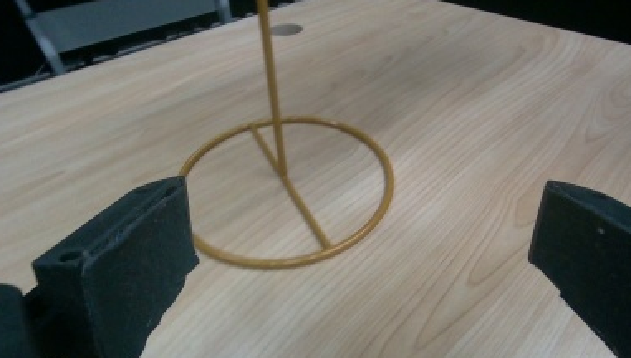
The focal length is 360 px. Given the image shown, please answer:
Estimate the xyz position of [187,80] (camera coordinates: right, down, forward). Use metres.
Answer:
(-0.141, -0.110, 0.405)

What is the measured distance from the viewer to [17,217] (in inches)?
10.12

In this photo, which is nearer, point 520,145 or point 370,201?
point 370,201

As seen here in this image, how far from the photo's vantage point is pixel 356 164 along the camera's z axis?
0.912 ft

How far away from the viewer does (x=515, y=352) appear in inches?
6.59

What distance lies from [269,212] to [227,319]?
7.6 cm

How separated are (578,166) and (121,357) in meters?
0.31

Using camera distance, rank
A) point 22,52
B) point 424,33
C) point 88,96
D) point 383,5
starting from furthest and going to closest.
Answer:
point 22,52
point 383,5
point 424,33
point 88,96

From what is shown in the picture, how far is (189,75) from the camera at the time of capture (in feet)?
1.36

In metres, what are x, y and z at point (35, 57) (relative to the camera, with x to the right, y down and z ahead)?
(-1.211, -0.528, 1.595)

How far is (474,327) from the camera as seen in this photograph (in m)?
0.18

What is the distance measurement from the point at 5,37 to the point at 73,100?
64.48 inches

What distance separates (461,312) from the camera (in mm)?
184

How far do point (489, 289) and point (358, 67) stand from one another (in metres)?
0.29

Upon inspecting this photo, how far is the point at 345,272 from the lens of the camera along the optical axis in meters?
0.21

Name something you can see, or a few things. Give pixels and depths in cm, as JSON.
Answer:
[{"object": "thin upright rod", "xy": [269, 73], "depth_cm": 21.7}]

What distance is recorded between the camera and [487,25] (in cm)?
48.9

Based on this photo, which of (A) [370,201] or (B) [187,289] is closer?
(B) [187,289]
